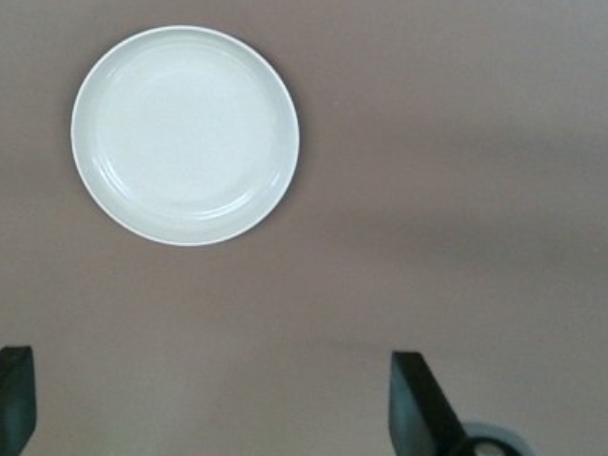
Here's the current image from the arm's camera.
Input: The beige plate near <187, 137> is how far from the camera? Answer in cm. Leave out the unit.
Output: 54.9
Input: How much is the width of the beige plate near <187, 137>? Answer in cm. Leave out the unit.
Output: 20.0
